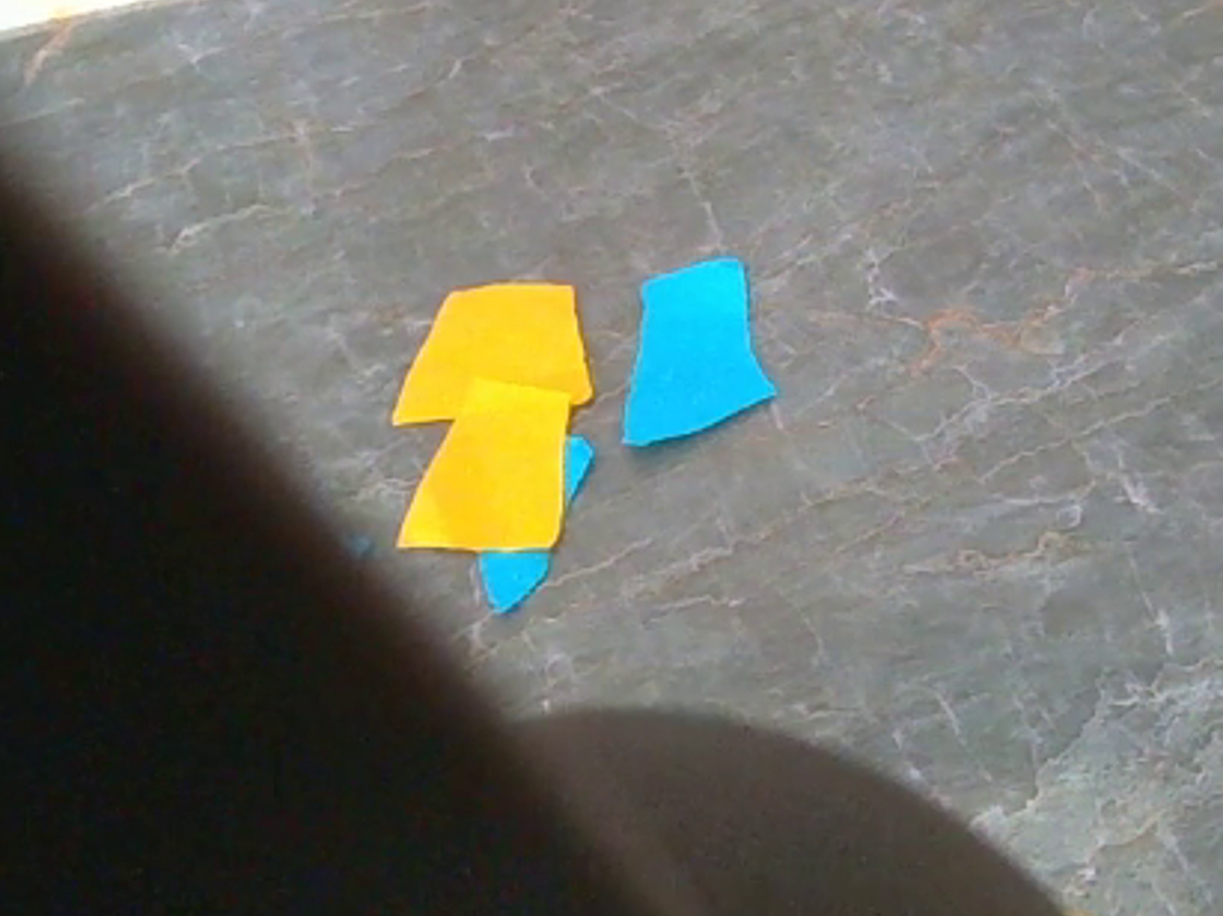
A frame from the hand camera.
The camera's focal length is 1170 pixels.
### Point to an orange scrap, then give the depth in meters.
(489, 417), 0.377 m

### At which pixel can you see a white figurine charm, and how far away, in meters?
can't see any white figurine charm

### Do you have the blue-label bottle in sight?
no

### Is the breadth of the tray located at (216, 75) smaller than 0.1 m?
no tray in view

